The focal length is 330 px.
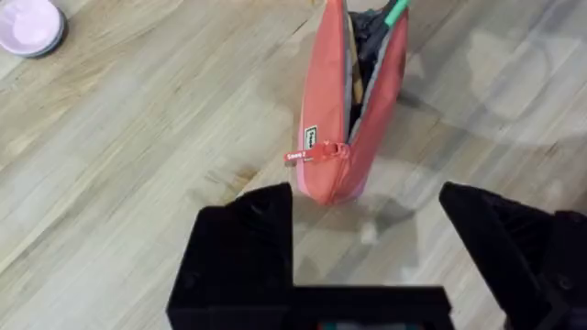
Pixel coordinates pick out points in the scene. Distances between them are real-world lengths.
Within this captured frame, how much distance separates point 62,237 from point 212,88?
0.246 metres

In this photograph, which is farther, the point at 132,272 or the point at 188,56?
the point at 188,56

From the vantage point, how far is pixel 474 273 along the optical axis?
382mm

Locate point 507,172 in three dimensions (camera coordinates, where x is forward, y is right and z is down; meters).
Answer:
(0.402, 0.261, 0.005)

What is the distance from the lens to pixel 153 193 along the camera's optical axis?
1.293 feet

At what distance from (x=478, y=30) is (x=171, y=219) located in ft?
1.483

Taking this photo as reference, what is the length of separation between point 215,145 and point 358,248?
0.209m

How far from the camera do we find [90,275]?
37.8cm

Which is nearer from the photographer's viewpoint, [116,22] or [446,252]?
[446,252]

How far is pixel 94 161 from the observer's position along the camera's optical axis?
0.400 metres

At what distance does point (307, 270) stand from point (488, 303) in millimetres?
207

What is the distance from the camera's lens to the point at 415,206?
394 millimetres

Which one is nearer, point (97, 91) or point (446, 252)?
point (446, 252)

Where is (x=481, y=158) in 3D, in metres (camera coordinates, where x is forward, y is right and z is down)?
(0.404, 0.231, -0.012)

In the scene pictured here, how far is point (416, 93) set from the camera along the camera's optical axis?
0.418 m

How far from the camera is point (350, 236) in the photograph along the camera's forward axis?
0.388 m

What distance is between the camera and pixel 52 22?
417 millimetres

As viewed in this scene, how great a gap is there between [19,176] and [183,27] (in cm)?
26.8

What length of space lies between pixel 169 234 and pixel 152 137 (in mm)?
118

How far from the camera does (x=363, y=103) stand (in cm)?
33.4

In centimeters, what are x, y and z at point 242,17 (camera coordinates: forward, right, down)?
(43.4, -6.3, -19.6)
